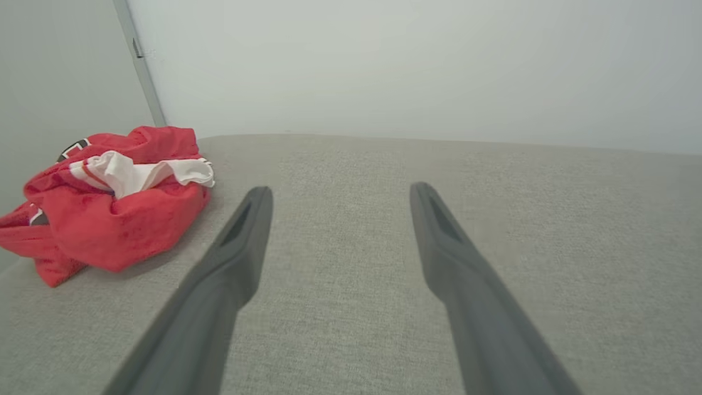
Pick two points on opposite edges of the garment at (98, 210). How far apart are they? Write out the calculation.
Real span: about 20.1 cm
Edges: (18, 255), (200, 154)
Span in pixels = sqrt((200 - 18)^2 + (255 - 154)^2) = 208 px
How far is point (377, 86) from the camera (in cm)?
64.2
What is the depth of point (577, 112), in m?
0.596
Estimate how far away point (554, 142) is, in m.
0.626
